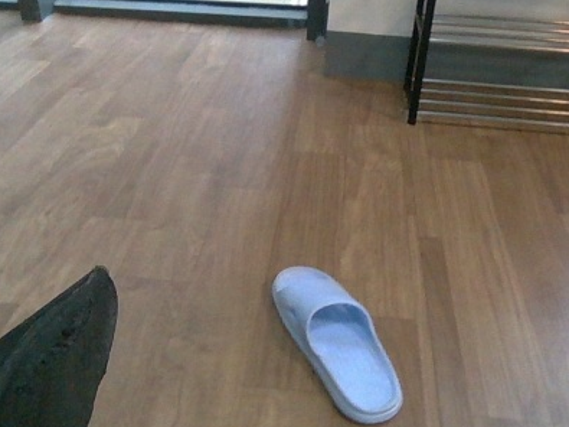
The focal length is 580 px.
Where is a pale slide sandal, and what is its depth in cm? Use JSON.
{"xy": [330, 326], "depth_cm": 71.4}
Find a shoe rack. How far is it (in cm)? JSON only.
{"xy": [568, 110], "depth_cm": 131.8}
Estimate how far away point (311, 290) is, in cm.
73.3
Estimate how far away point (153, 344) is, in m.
0.716
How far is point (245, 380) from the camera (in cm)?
67.7
